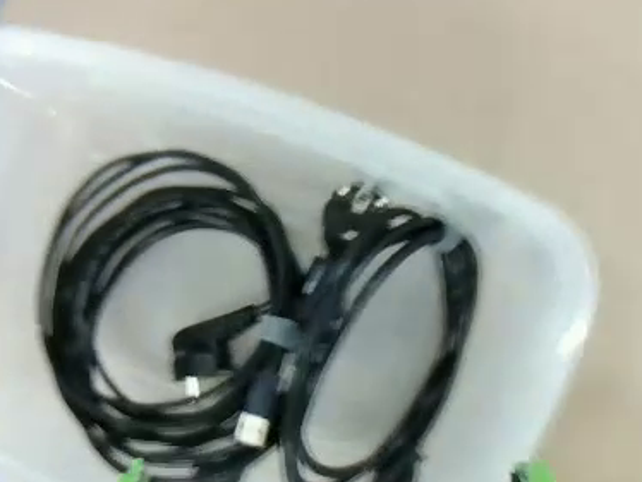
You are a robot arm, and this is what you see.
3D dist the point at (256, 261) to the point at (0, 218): 16.2 centimetres
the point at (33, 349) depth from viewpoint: 36.4 centimetres
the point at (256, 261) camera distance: 36.5 centimetres
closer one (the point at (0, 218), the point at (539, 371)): the point at (539, 371)
